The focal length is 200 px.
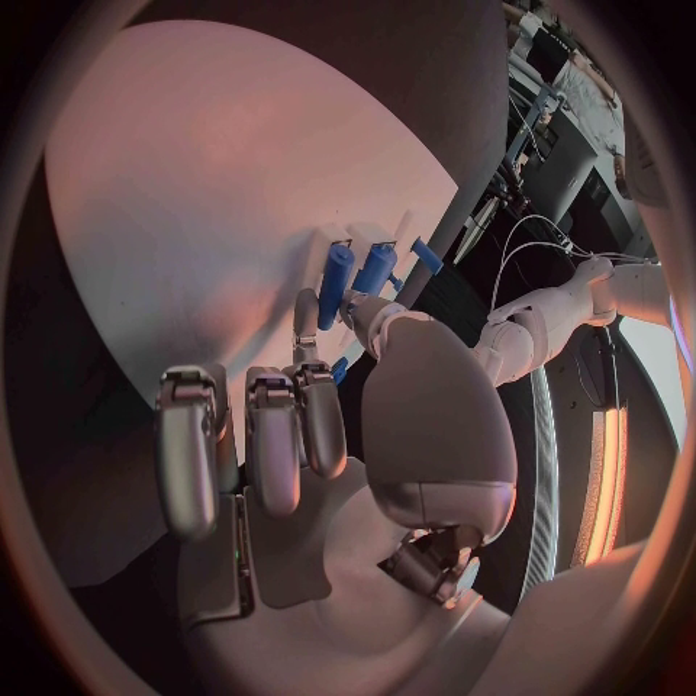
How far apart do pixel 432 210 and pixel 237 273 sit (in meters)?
0.245

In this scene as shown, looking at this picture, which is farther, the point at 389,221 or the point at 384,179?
the point at 389,221

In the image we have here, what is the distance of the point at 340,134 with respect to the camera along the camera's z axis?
0.071 m

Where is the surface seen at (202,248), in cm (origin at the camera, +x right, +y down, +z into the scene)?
(-5.5, -3.0, 6.0)

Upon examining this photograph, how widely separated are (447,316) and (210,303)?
1.828m

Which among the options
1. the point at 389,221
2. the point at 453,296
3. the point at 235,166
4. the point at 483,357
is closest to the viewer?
the point at 235,166

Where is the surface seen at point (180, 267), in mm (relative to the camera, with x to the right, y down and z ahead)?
(-62, -24, 57)

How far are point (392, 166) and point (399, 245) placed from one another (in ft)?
0.286

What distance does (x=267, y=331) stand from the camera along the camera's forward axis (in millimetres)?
130

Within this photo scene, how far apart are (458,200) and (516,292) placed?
2.686 metres

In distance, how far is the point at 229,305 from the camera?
0.090 m

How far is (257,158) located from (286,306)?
83mm

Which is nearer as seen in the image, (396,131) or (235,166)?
(235,166)

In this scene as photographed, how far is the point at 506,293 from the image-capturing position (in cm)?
202.6

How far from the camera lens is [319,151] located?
0.234 ft

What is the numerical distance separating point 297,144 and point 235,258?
48 mm

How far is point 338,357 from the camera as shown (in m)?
0.333

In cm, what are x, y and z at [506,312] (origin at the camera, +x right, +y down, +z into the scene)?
(30.2, -5.1, 28.8)

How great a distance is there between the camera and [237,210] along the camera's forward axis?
63mm

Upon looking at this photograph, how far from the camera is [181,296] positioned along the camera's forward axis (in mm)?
64

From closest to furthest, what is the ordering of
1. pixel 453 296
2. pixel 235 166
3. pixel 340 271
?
pixel 235 166 → pixel 340 271 → pixel 453 296

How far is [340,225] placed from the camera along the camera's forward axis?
116mm

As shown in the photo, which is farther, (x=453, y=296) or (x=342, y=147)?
(x=453, y=296)
